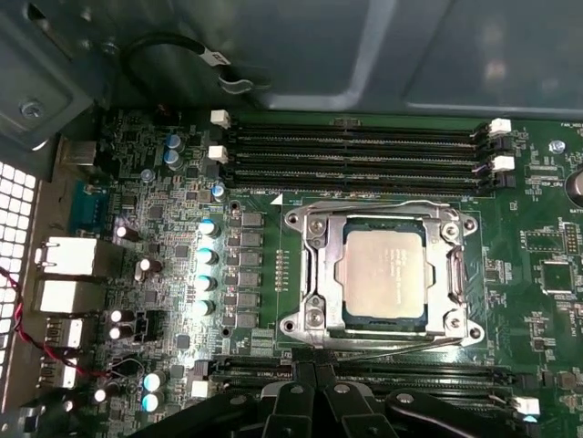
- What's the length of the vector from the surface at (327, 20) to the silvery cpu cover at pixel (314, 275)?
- They're about 115 mm apart.
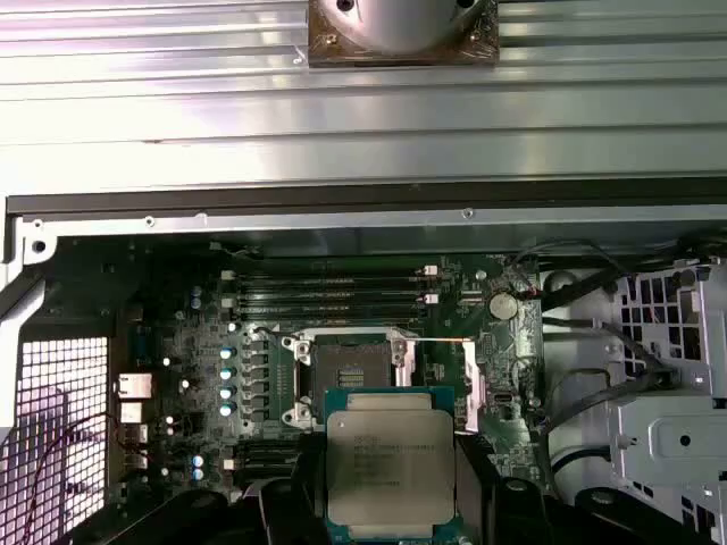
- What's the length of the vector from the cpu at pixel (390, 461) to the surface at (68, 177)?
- They're about 376 mm apart.
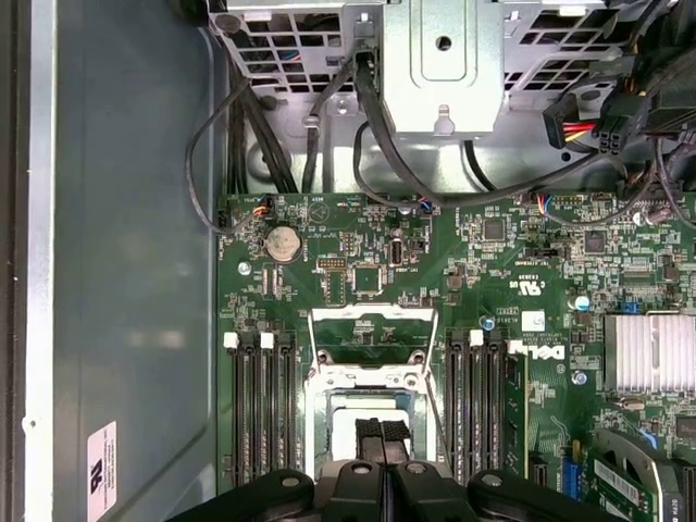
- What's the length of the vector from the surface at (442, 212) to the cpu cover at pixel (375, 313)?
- They're about 71 mm apart.
